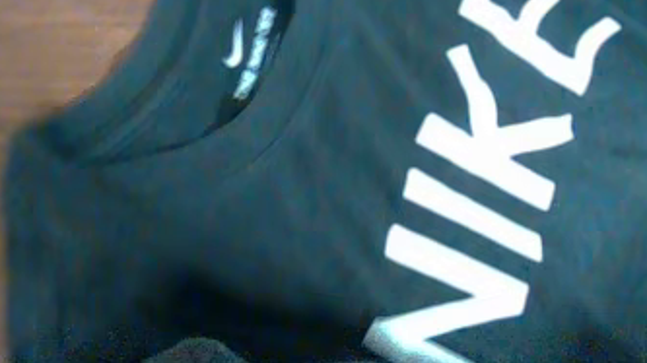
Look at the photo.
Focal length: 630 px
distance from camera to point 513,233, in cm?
About 32.3 cm.
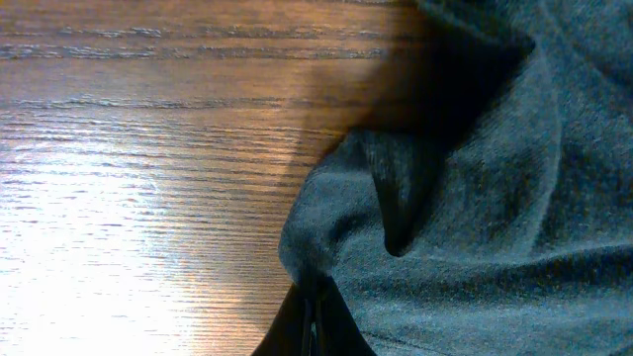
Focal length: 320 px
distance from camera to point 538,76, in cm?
About 6.8 cm.
